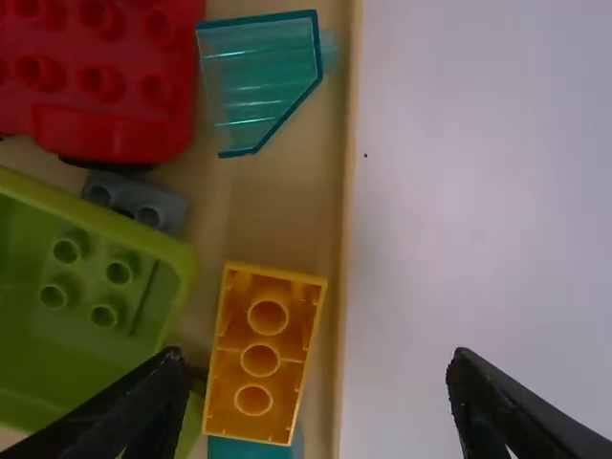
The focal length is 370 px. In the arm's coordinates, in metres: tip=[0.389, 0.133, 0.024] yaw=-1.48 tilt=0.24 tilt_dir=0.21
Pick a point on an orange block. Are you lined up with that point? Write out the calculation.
Orange block: at (260, 355)
Spot straight below the gripper: (318, 324)
Gap right in the picture ≈ -0.019 m
Gap up in the picture ≈ -0.012 m
Picture right, in the arm's axes = (cos(yaw), sin(yaw)) = (cos(-1.48), sin(-1.48)) = (0.091, -0.996)
Picture up, in the arm's axes = (-sin(yaw), cos(yaw)) = (0.996, 0.091)
Move = gap right * picture right + gap up * picture up = -0.019 * (0.091, -0.996) + (-0.012) * (0.996, 0.091) = (-0.014, 0.018) m
New position = tip + move = (0.389, 0.133) + (-0.014, 0.018) = (0.375, 0.151) m
Distance to move = sqrt((-0.014)^2 + 0.018^2) = 0.023 m
Lined up (within 0.02 m)? 0.023 >= 0.02, so no
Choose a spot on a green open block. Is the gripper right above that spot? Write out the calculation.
Green open block: at (57, 306)
Spot straight below the gripper: (318, 324)
Gap right in the picture ≈ -0.086 m
Gap up in the picture ≈ 0.005 m
Picture right, in the arm's axes = (cos(yaw), sin(yaw)) = (cos(-1.48), sin(-1.48)) = (0.091, -0.996)
Picture up, in the arm's axes = (-sin(yaw), cos(yaw)) = (0.996, 0.091)
Move = gap right * picture right + gap up * picture up = -0.086 * (0.091, -0.996) + 0.005 * (0.996, 0.091) = (-0.003, 0.086) m
New position = tip + move = (0.389, 0.133) + (-0.003, 0.086) = (0.386, 0.219) m
Distance to move = sqrt((-0.003)^2 + 0.086^2) = 0.086 m
Lined up (within 0.02 m)? 0.086 >= 0.02, so no
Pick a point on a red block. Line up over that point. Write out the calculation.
Red block: at (106, 86)
Spot straight below the gripper: (318, 324)
Gap right in the picture ≈ -0.053 m
Gap up in the picture ≈ 0.070 m
Picture right, in the arm's axes = (cos(yaw), sin(yaw)) = (cos(-1.48), sin(-1.48)) = (0.091, -0.996)
Picture up, in the arm's axes = (-sin(yaw), cos(yaw)) = (0.996, 0.091)
Move = gap right * picture right + gap up * picture up = -0.053 * (0.091, -0.996) + 0.070 * (0.996, 0.091) = (0.065, 0.059) m
New position = tip + move = (0.389, 0.133) + (0.065, 0.059) = (0.454, 0.192) m
Distance to move = sqrt(0.065^2 + 0.059^2) = 0.088 m
Already lined up (within 0.02 m)? 0.088 >= 0.02, so no
